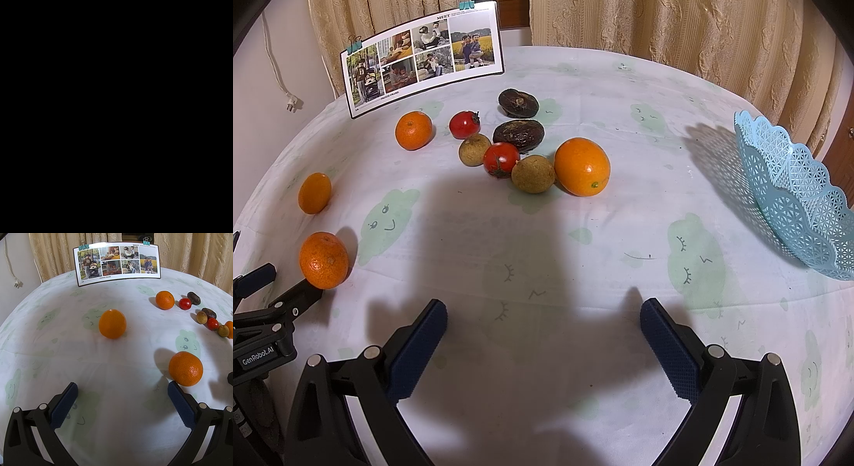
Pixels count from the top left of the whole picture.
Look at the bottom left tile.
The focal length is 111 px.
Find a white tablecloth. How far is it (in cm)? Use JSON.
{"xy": [124, 358], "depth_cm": 13.4}
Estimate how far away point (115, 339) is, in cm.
15.3
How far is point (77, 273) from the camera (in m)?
0.261
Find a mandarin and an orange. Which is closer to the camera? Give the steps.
Mandarin: at (185, 368), depth ≈ 9.1 cm
Orange: at (112, 323), depth ≈ 13.3 cm
Compare the depths: 9.1 < 13.3
Closer to the camera: mandarin
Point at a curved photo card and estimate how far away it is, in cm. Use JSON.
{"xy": [118, 263], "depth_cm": 27.2}
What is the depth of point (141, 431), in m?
0.086
